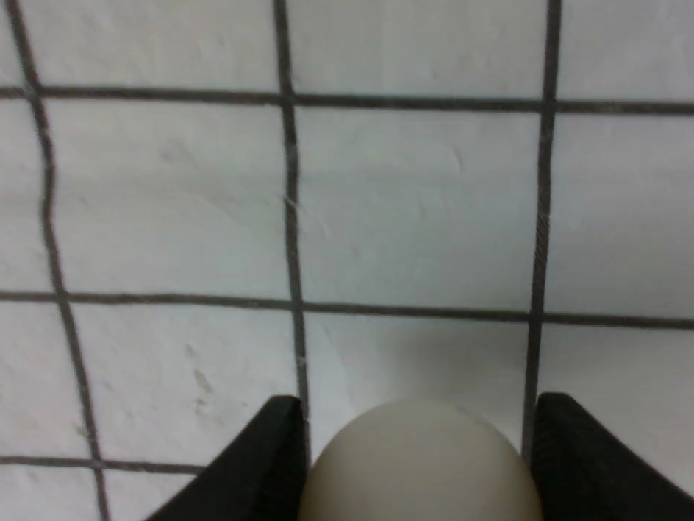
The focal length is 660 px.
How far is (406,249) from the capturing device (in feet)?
0.515

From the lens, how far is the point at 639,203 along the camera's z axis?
14.6 centimetres

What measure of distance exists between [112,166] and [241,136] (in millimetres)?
31

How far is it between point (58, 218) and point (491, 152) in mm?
104

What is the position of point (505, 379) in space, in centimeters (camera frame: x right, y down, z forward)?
(3.9, 3.0, 16.4)

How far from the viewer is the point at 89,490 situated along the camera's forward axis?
18.7cm

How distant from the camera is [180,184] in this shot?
0.520 feet

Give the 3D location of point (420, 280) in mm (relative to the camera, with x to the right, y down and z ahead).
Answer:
(18, 5, 159)

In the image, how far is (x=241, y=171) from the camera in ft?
0.513

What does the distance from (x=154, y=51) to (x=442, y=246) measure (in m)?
0.078

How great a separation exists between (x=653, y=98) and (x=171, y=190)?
0.360 ft

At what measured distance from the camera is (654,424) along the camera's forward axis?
0.161 metres

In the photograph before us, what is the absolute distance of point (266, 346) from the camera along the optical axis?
0.168 metres

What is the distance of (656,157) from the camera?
5.62 inches

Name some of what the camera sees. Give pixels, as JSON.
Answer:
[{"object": "table tennis ball", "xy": [420, 467]}]
